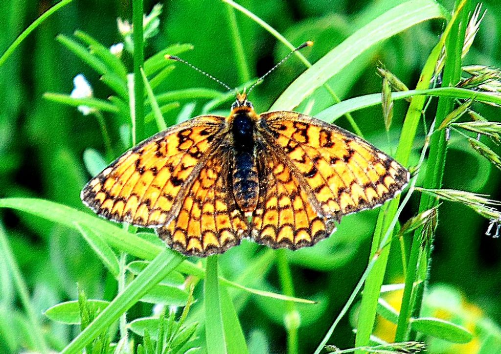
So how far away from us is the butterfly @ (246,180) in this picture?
It's roughly 11.3 centimetres from the lens.

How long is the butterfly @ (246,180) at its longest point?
About 4.0 centimetres, I think.

